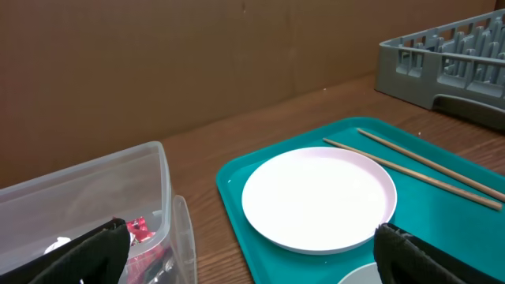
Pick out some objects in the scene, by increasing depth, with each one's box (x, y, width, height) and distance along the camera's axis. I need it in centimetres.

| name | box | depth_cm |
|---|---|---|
| teal tray | [216, 118, 289, 166] | 25.2 |
| wooden chopstick | [324, 138, 178, 73] | 28.3 |
| wooden chopstick | [357, 129, 148, 73] | 30.6 |
| white plate | [242, 147, 155, 108] | 32.6 |
| red candy wrapper | [126, 217, 29, 29] | 33.1 |
| clear plastic container | [0, 142, 196, 142] | 34.8 |
| gray dish rack | [376, 9, 129, 120] | 42.1 |

